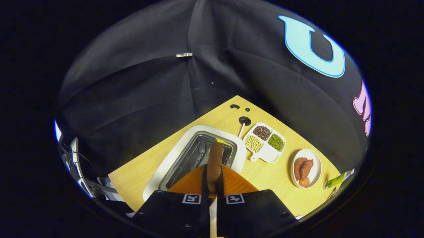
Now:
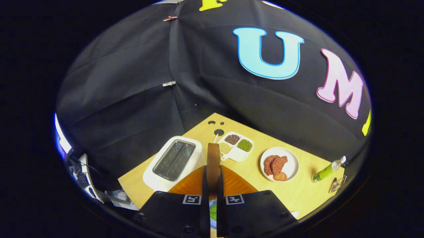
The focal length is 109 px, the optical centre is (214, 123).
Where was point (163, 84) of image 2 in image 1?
[177, 55]
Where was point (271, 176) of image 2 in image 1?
[298, 181]
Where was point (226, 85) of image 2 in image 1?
[261, 65]
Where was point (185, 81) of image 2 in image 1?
[204, 54]
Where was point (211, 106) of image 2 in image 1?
[232, 87]
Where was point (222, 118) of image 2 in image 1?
[247, 103]
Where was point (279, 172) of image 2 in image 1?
[306, 177]
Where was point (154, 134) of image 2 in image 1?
[158, 114]
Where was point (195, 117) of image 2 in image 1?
[210, 97]
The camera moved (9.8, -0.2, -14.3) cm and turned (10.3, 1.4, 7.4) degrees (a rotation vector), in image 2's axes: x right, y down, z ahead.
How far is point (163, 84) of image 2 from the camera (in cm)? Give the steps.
In image 1: (177, 55)
Lens distortion: too large to triangulate
Estimated depth: about 70.7 cm
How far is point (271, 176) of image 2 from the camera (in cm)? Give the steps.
In image 1: (298, 181)
Lens distortion: too large to triangulate
Estimated depth: about 35.1 cm
